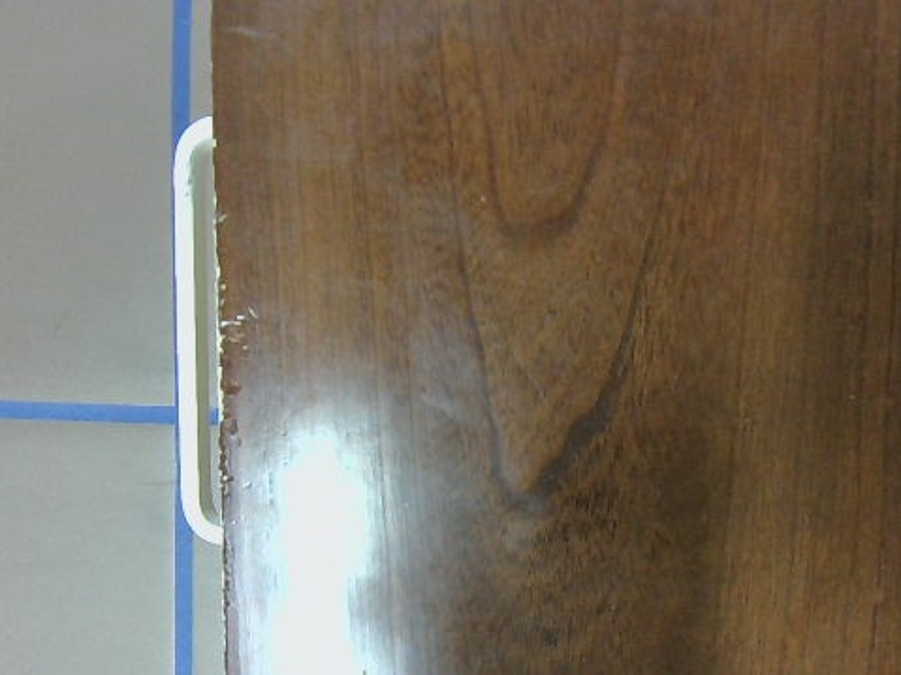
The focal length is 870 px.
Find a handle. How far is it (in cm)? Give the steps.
Position in the image: (198, 136)
Edge pixels: (190, 125), (200, 537)
Apparent span = √((200 − 190)² + (537 − 125)²) = 412 px
Real span ≈ 16.2 cm
Distance = focal length × real span ÷ apparent span = 870 × 16.2 ÷ 412 = 34.2 cm
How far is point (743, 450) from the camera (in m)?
0.297
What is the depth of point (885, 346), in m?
0.294
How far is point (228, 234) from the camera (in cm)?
28.9
